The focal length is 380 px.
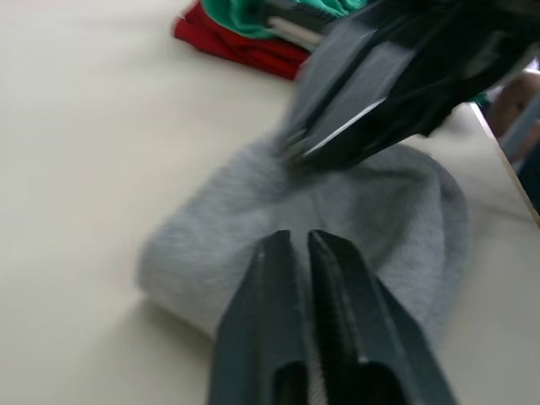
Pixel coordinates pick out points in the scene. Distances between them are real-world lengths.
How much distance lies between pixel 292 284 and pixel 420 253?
0.168 feet

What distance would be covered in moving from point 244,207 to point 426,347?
64 millimetres

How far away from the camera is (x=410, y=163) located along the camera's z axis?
0.13 meters

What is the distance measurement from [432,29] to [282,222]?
66mm

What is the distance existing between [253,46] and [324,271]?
0.800ft

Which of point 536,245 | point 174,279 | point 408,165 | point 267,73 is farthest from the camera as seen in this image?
point 267,73

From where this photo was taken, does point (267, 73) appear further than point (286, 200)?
Yes

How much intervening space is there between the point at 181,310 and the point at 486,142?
278 millimetres

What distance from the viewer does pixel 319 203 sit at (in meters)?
0.12

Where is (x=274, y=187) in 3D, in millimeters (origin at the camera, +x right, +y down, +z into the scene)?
(1, -4, 117)

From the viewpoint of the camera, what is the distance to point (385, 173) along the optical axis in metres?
0.13

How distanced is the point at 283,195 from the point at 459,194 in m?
0.07

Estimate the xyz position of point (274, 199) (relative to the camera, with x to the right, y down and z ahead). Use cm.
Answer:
(0.1, -0.1, 11.5)

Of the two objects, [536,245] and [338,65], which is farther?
[536,245]

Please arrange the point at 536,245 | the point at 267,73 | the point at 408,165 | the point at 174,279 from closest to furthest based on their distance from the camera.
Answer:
1. the point at 174,279
2. the point at 408,165
3. the point at 536,245
4. the point at 267,73

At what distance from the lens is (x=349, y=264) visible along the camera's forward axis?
0.07 m

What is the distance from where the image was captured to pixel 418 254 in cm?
10.5

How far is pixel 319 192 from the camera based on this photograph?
4.74 inches

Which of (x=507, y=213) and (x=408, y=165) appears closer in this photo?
(x=408, y=165)

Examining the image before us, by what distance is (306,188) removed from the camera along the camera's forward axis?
119 millimetres

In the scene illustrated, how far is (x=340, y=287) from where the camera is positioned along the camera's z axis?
0.07 meters

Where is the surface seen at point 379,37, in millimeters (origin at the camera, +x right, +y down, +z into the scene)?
(30, -45, 105)

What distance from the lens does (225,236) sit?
0.10 m
